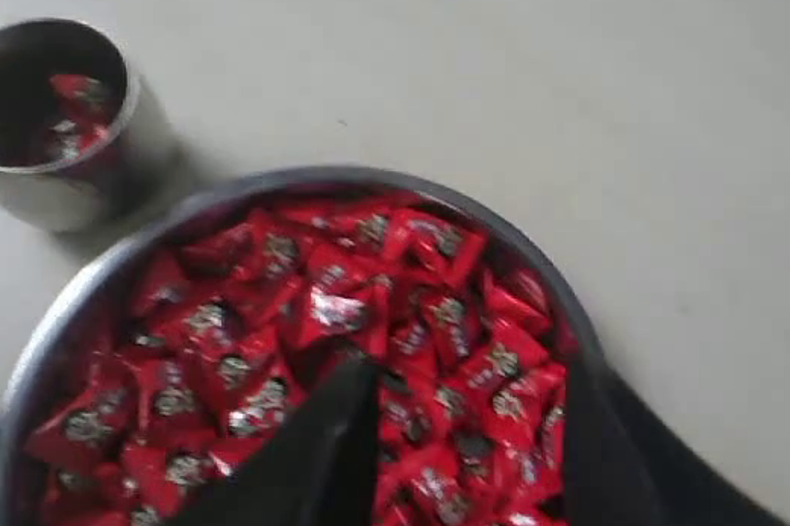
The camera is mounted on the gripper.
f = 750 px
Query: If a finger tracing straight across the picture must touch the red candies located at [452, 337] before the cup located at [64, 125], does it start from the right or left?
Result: right
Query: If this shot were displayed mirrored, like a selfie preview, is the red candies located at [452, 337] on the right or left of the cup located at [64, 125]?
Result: left
